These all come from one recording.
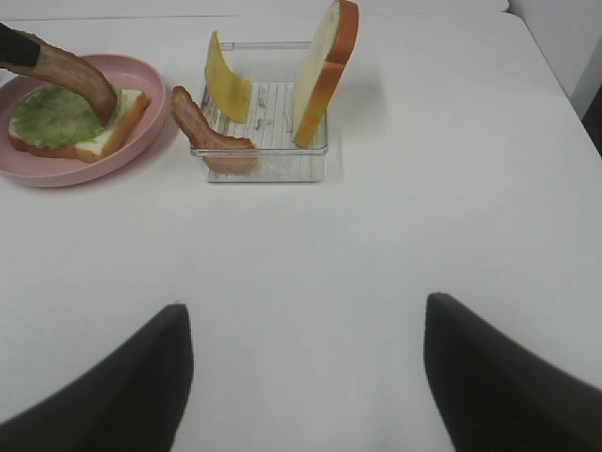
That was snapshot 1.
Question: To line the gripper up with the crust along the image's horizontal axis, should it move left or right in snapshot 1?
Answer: Left

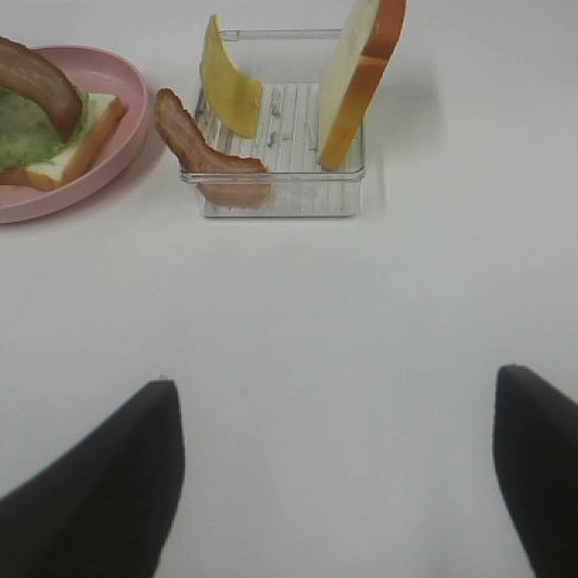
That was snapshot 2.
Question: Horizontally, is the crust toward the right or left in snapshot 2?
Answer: Left

